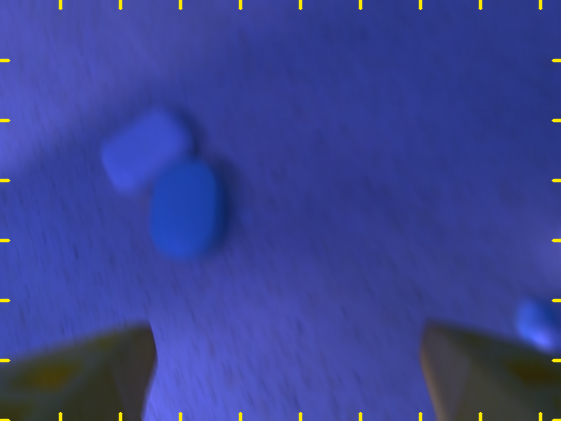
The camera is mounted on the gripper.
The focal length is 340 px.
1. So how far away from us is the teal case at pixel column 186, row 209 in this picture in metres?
0.194 m
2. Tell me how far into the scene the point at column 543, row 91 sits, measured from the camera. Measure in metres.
0.206 m
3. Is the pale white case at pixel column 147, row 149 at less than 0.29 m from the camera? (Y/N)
Y
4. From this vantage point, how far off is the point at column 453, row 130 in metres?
0.208 m
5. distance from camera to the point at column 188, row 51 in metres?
0.260 m
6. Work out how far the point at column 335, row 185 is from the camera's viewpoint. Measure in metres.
0.211 m
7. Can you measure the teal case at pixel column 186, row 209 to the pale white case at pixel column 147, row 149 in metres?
0.054 m
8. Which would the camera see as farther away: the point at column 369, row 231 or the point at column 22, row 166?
the point at column 22, row 166
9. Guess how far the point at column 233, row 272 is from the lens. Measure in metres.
0.205 m
